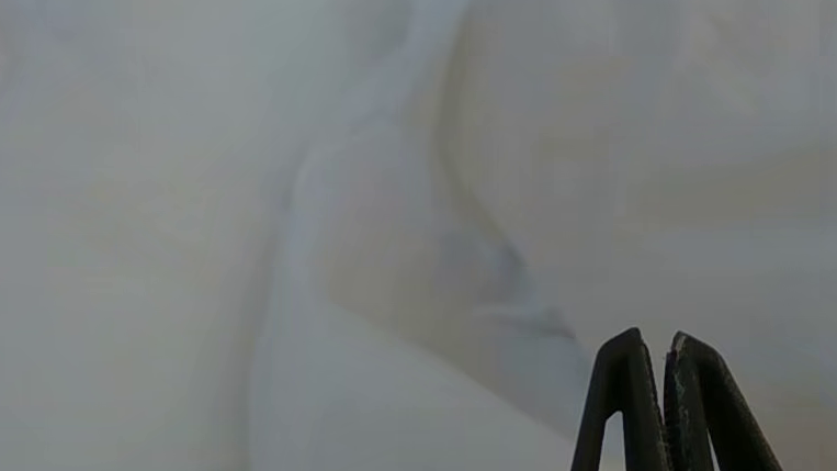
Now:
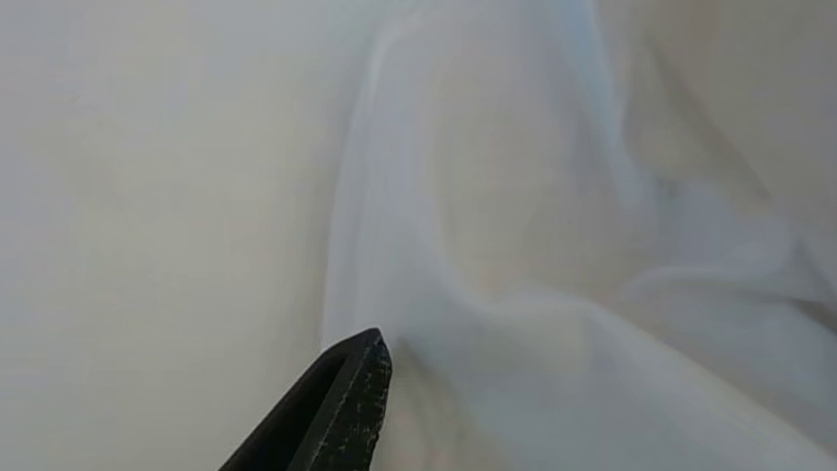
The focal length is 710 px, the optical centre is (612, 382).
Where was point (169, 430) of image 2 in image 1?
[145, 398]
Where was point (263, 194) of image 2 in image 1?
[222, 246]
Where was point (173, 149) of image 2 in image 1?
[162, 214]
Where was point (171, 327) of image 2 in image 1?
[152, 331]
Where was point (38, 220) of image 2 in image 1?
[68, 257]
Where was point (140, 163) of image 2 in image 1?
[139, 222]
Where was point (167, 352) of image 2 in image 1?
[147, 347]
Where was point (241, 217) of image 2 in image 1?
[205, 261]
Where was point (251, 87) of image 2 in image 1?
[219, 174]
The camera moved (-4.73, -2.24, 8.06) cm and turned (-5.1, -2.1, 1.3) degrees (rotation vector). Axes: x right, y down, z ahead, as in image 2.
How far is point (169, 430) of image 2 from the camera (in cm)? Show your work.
In image 1: (145, 398)
Lens distortion: small
With the camera's turn undone = (145, 398) rotated by (5.1, 2.1, -1.3) degrees = (181, 345)
Parallax in y = 345 - 430 = -85 px
Pixels from centre = 345 - 382 = -37 px
Depth = (focal length * move down - pixels from centre * move ahead) / parallax = (710 * (-2.24) - (-37) * 8.06) / (-85) = (-1590.4 - (-298.22)) / (-85) = -1292.18 / (-85) = 15.2 cm
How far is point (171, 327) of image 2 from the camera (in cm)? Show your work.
In image 1: (152, 331)
Lens distortion: small
With the camera's turn undone = (152, 331) rotated by (5.1, 2.1, -1.3) degrees = (182, 279)
Parallax in y = 279 - 327 = -48 px
Pixels from centre = 279 - 382 = -103 px
Depth = (focal length * move down - pixels from centre * move ahead) / parallax = (710 * (-2.24) - (-103) * 8.06) / (-48) = (-1590.4 - (-830.18)) / (-48) = -760.22 / (-48) = 15.8 cm
